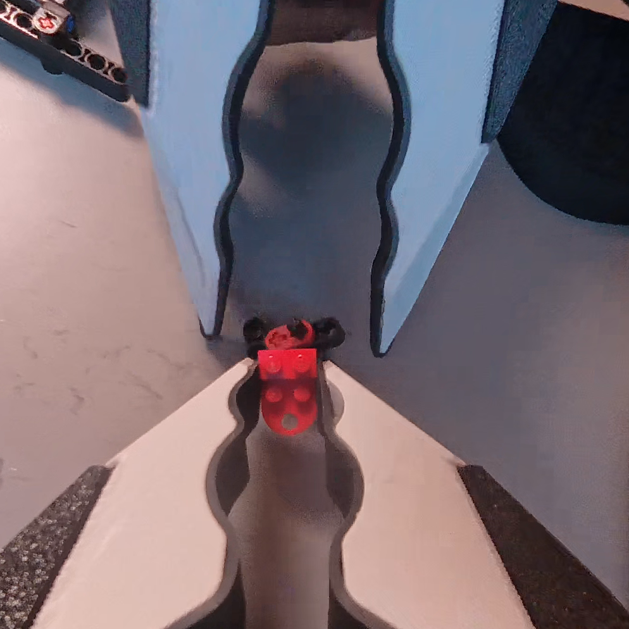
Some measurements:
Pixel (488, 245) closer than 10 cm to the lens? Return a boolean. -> False
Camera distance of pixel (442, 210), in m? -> I'd say 0.145 m.
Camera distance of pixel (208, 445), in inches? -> Around 3.8 in.
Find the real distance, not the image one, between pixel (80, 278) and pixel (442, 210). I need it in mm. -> ~110 mm
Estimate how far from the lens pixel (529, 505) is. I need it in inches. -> I'd say 7.4 in.
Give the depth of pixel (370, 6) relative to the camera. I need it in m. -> Estimated at 0.182 m.
